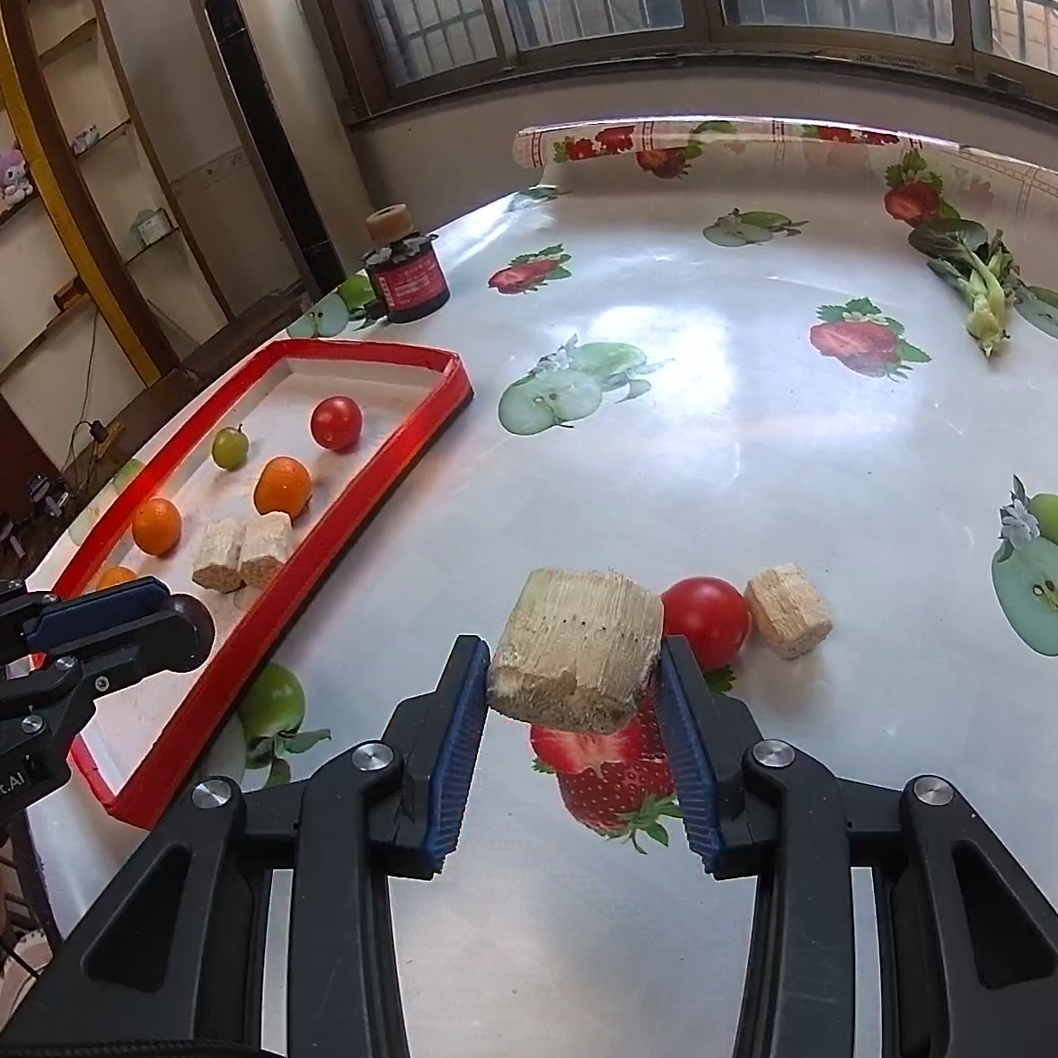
(1) How wide must the gripper open to fit around the beige chunk? Answer in a sentence.
Solution: From the image, the width of the beige chunk is estimated at 32 millimeters.
(2) hey which is further back, the red tomato or the green leafy vegetable
Answer in a sentence.
Solution: Of the red tomato and the green leafy vegetable, the one sitting further away is the green leafy vegetable.
